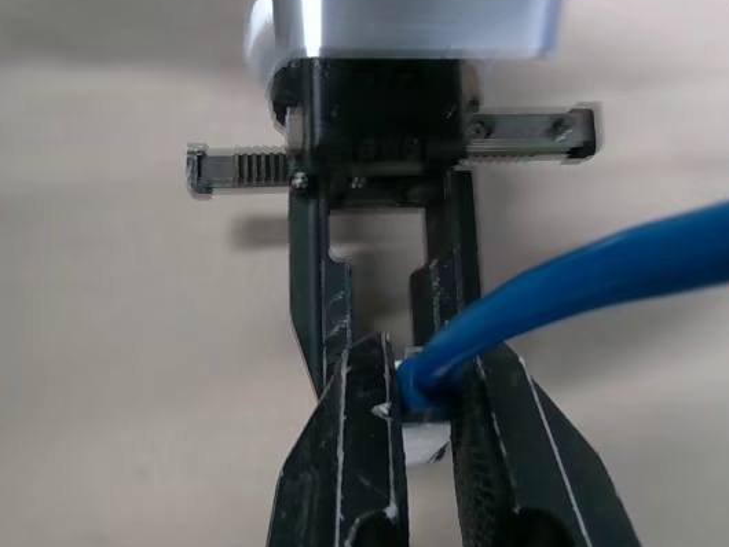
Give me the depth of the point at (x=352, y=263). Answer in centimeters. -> 15.7 cm.
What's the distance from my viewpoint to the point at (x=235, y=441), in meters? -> Roughly 0.133 m.
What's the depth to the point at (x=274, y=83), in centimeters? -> 12.2 cm, roughly.
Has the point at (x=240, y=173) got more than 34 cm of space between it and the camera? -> no
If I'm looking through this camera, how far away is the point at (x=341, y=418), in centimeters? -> Approximately 7.0 cm.
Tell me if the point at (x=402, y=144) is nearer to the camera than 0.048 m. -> no
